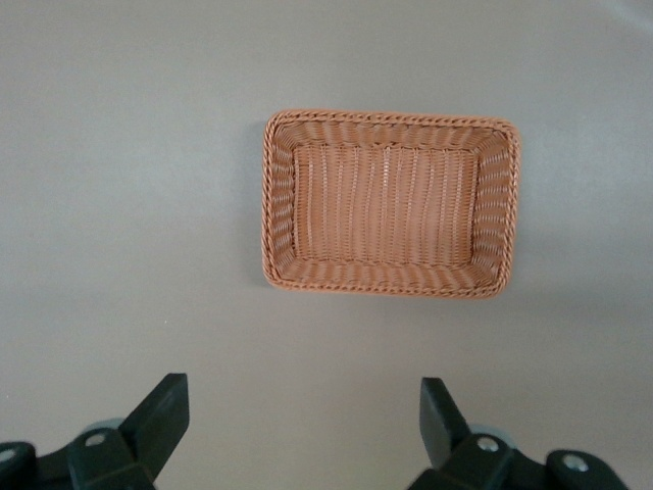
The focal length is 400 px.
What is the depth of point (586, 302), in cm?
61.0
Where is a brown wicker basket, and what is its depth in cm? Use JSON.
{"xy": [384, 203], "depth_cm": 59.5}
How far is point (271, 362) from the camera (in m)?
0.632
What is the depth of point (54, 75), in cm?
58.1
